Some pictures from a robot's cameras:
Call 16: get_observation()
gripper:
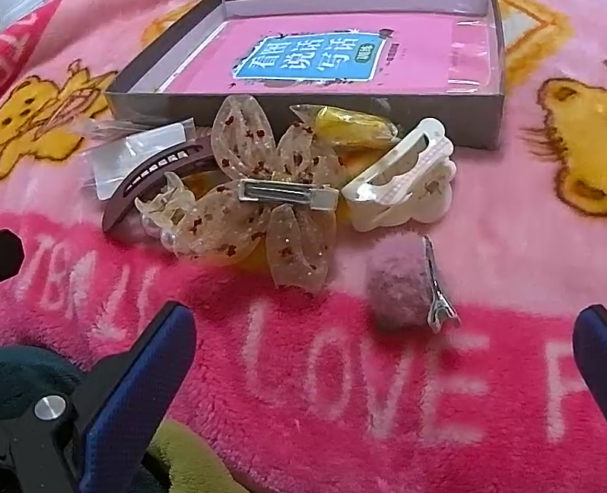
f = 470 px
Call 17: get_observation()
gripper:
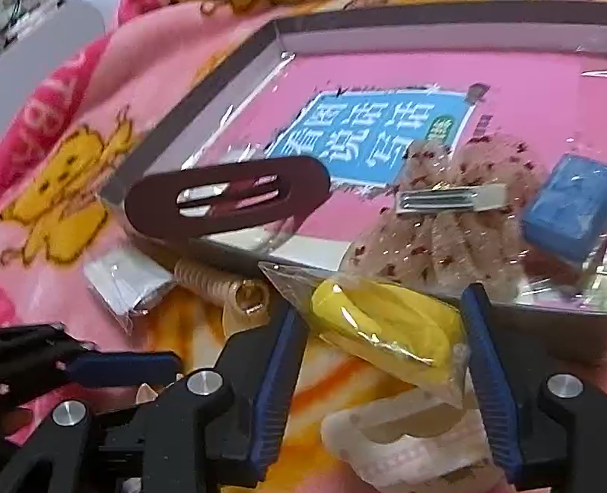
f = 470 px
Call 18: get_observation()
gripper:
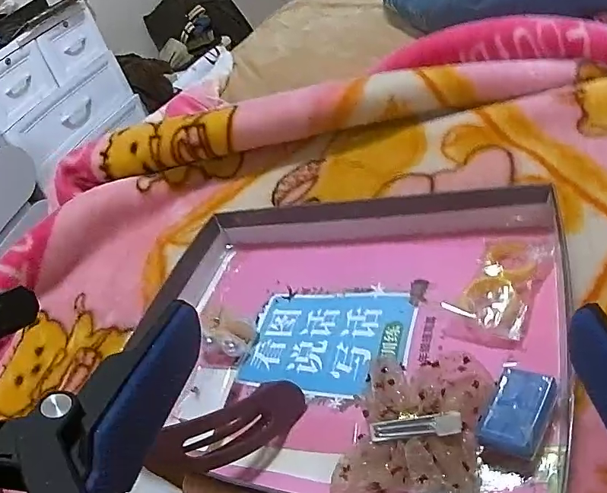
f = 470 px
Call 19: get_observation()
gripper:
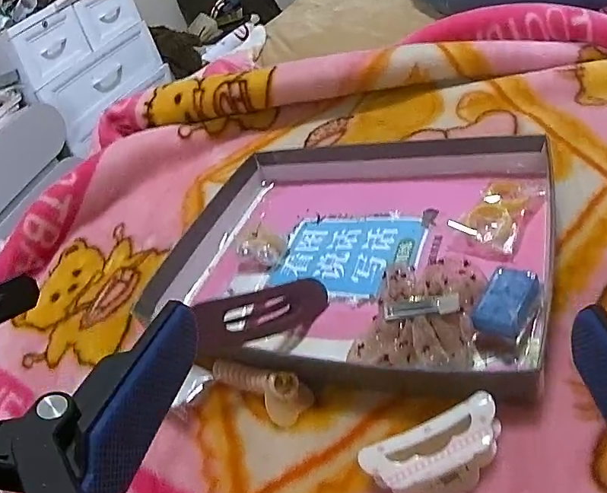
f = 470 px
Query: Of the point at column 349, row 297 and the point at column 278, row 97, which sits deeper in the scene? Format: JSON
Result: {"answer": "point at column 278, row 97"}
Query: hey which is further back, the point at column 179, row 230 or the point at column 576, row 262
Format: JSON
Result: {"answer": "point at column 179, row 230"}
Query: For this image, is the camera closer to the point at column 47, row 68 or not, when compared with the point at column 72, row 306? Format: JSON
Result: {"answer": false}
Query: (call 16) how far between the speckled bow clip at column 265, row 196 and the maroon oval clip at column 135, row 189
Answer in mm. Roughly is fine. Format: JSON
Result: {"answer_mm": 106}
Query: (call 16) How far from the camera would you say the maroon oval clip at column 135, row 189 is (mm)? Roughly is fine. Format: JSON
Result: {"answer_mm": 279}
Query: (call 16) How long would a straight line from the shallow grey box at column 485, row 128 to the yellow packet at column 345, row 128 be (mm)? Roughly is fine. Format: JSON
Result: {"answer_mm": 94}
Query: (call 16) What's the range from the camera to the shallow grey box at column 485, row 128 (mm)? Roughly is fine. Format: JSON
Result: {"answer_mm": 265}
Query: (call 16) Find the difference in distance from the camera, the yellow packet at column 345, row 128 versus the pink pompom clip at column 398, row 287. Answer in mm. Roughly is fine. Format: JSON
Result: {"answer_mm": 44}
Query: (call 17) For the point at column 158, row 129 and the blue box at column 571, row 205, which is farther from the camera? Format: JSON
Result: {"answer": "point at column 158, row 129"}
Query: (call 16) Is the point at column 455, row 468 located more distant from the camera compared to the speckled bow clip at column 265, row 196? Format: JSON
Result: {"answer": false}
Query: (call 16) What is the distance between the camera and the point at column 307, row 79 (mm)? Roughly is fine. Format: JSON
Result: {"answer_mm": 364}
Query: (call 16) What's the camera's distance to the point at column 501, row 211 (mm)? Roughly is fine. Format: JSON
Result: {"answer_mm": 240}
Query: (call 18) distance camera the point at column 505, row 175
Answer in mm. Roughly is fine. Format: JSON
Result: {"answer_mm": 369}
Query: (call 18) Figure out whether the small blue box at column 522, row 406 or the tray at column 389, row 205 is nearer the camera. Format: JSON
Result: {"answer": "small blue box"}
